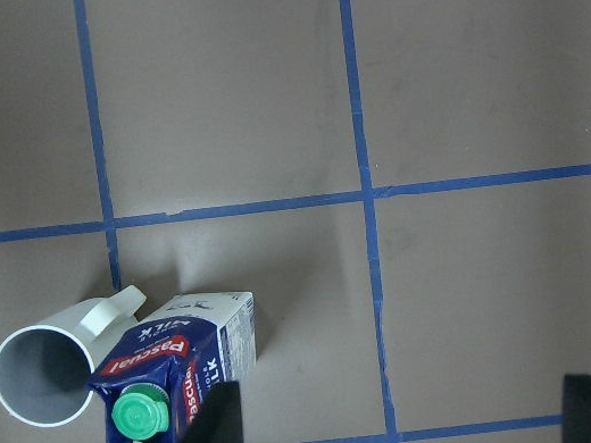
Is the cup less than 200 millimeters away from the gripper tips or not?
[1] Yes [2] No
2
